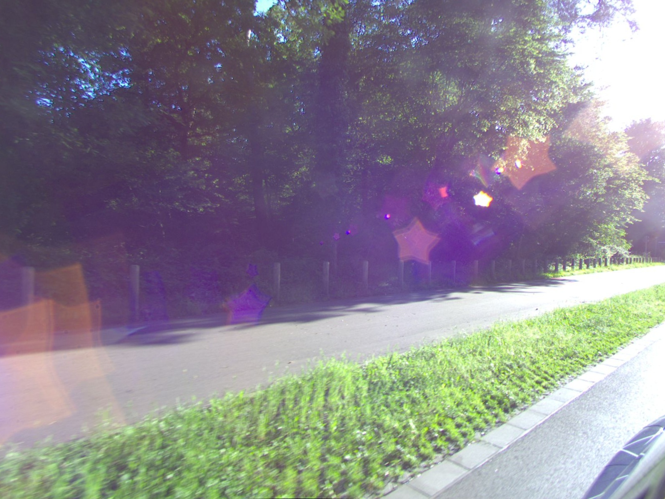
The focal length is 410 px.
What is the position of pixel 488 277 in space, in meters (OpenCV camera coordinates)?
(6.35, 1.08, 17.49)

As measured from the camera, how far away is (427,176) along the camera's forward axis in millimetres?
14058

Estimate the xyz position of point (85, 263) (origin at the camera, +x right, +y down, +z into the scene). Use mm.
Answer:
(-5155, 267, 8238)

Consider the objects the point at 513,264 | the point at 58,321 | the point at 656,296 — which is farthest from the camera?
the point at 513,264

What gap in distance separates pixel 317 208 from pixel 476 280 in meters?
7.41

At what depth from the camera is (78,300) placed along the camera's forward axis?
7443 millimetres

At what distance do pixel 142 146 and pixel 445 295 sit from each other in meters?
9.24

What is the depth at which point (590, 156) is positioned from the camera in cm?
2128

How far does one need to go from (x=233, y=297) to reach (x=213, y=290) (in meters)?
0.74

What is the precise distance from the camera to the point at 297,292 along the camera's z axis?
1019cm

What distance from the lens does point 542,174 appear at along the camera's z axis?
67.0ft

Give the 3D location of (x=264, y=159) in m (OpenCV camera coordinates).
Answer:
(-2.95, -3.73, 17.52)

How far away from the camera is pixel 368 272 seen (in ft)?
39.1

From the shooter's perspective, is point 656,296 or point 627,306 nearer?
point 627,306

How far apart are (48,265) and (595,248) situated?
38.5 meters

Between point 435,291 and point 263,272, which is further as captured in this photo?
point 435,291

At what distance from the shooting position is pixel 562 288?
15313mm

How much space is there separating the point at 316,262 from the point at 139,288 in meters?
5.82

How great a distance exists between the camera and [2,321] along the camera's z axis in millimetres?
5960

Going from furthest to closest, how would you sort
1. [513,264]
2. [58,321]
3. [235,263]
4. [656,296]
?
[513,264] > [656,296] > [235,263] > [58,321]

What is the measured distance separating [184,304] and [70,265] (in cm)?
243

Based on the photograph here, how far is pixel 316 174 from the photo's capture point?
12.2 metres

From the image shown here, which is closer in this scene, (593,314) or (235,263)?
(593,314)
